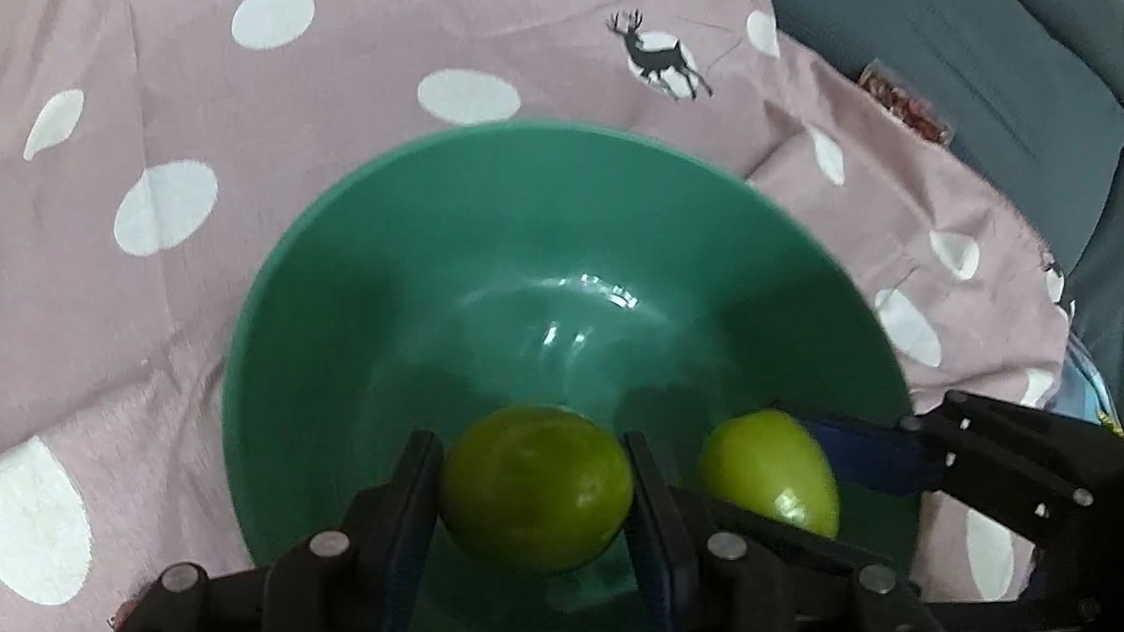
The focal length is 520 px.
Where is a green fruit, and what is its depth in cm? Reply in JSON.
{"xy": [534, 483], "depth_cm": 8.6}
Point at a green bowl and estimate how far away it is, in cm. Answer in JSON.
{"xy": [539, 263], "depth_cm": 22.0}
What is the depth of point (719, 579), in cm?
7.0
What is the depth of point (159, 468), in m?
0.142
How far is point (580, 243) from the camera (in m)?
0.218
